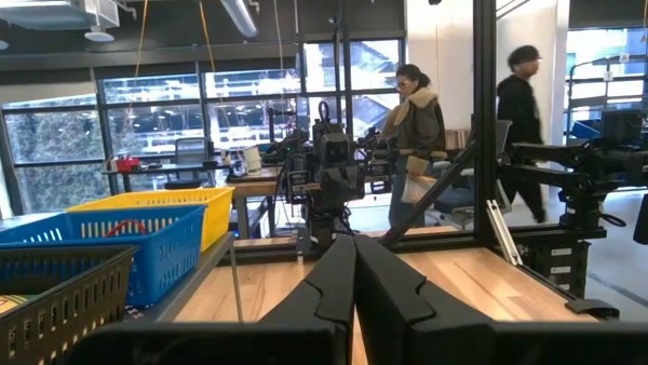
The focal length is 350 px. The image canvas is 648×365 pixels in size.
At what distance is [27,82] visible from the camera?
4.623 metres

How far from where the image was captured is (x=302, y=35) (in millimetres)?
4548

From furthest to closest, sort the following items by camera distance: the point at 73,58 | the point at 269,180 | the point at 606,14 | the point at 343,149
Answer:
the point at 73,58 → the point at 606,14 → the point at 269,180 → the point at 343,149

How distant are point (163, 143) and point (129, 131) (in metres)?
0.494

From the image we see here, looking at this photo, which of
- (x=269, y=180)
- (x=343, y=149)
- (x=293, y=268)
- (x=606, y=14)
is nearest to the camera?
(x=343, y=149)

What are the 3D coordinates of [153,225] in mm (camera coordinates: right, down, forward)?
(-171, 43, 348)

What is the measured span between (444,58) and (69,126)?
499.1 centimetres

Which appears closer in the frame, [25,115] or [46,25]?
[46,25]

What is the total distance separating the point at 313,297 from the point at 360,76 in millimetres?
4713

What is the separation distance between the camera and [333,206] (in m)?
0.753

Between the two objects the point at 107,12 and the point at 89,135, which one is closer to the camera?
the point at 107,12

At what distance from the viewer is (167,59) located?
15.060 feet

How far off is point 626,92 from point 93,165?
22.771ft

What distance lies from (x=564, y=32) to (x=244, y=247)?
15.845 feet

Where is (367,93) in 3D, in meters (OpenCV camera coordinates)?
(0.563, -1.147, 4.536)

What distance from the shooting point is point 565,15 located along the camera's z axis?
406.5cm

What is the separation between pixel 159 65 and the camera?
4.597 meters

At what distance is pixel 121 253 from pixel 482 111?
72.5cm

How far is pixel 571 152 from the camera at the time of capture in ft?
2.591

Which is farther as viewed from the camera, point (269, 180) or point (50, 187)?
point (50, 187)

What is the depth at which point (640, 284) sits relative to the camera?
2.310 metres

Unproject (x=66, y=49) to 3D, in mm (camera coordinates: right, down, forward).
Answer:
(-3390, -1754, 4589)

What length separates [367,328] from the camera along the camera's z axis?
8.6cm
